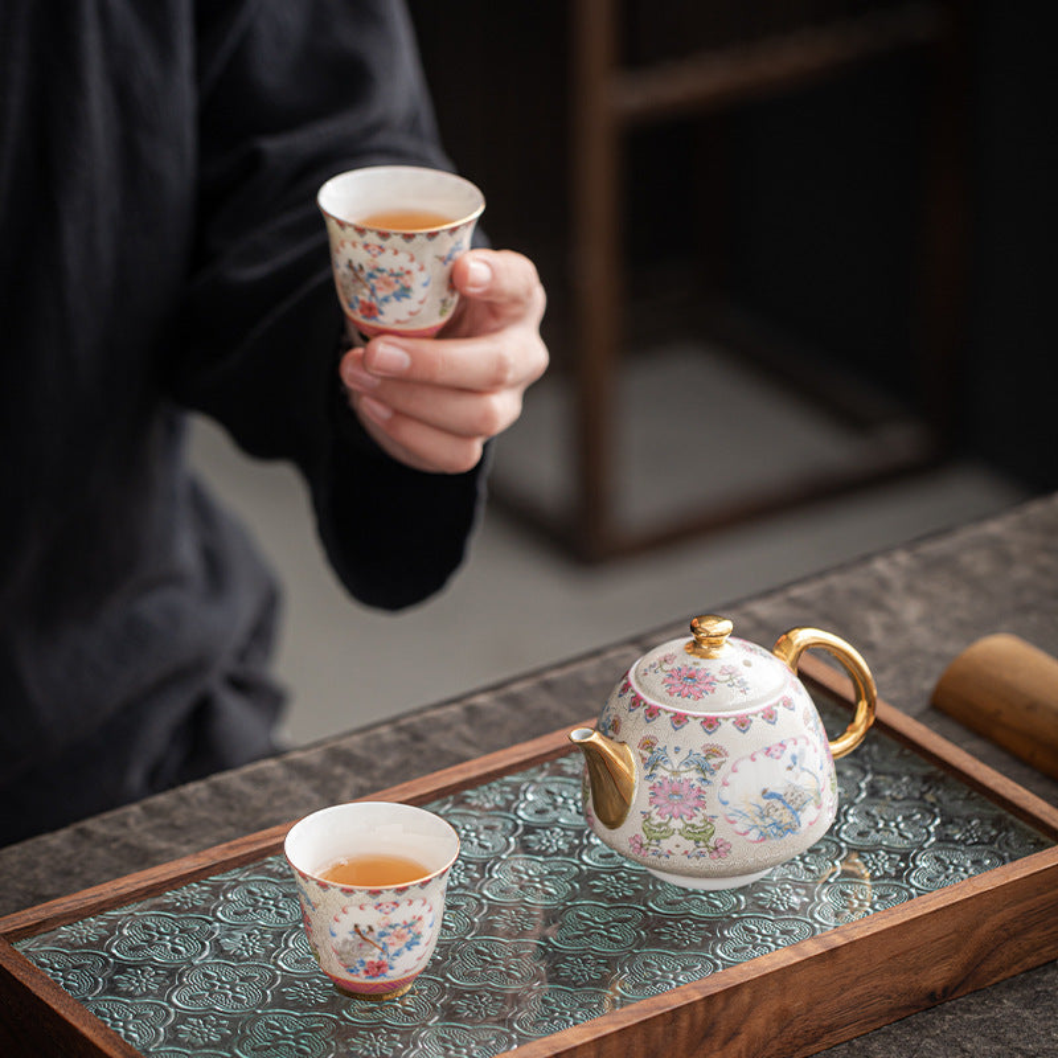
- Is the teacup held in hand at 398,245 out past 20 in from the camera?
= yep
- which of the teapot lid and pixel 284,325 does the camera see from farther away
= pixel 284,325
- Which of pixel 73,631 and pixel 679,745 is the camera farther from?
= pixel 73,631
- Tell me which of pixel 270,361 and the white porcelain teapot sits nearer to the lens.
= white porcelain teapot
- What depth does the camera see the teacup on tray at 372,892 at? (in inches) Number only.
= 38.4
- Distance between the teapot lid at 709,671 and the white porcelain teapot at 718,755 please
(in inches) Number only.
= 1.4
